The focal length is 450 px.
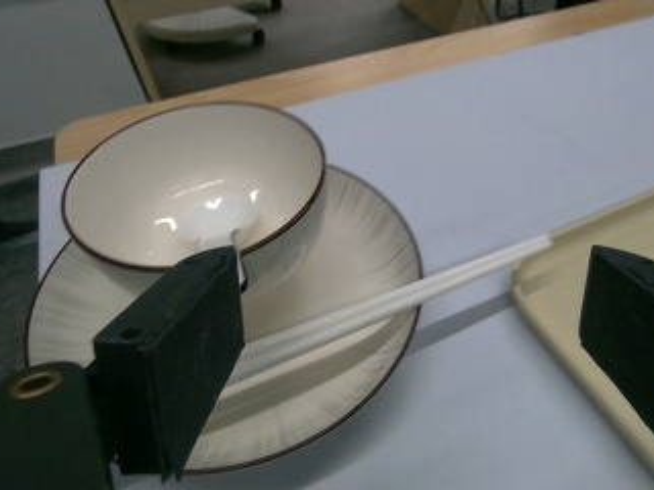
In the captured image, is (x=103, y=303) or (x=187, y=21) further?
(x=187, y=21)

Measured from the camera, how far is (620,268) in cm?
8.1

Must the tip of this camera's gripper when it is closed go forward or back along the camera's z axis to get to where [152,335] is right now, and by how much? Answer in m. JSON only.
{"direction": "back", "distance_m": 0.045}

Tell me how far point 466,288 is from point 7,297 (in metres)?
1.228

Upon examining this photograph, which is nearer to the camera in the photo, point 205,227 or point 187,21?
point 205,227

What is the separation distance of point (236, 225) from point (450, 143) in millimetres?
177

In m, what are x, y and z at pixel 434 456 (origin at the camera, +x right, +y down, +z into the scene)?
(0.046, 0.090, 0.185)

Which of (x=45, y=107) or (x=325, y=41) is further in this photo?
(x=325, y=41)

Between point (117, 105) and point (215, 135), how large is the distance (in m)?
1.195

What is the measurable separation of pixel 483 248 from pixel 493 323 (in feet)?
0.171

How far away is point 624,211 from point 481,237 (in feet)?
0.296

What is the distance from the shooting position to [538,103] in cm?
35.5

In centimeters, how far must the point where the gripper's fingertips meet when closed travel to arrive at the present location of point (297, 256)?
9.2

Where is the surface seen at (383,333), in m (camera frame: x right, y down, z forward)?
(0.027, 0.042, 0.210)

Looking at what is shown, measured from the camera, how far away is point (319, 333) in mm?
198

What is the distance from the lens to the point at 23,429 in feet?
0.187

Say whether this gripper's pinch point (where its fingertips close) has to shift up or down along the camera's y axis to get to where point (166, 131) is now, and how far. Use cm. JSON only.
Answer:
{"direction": "up", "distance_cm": 6.6}

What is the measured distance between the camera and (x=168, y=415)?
0.070m

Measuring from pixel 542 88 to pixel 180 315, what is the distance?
15.50 inches

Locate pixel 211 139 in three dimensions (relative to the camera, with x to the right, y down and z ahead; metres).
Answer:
(-0.061, -0.056, 0.243)

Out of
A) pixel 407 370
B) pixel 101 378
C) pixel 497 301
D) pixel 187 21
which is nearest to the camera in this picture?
pixel 101 378

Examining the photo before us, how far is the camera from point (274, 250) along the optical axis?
0.597ft

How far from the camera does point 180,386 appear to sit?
73 millimetres

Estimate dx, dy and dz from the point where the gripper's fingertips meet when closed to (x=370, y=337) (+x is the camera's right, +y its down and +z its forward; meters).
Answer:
(0.002, 0.037, 0.101)

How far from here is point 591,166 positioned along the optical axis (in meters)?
0.300

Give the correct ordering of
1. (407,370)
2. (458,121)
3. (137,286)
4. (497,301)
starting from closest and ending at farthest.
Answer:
(137,286)
(407,370)
(497,301)
(458,121)

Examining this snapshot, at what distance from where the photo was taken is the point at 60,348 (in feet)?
0.694
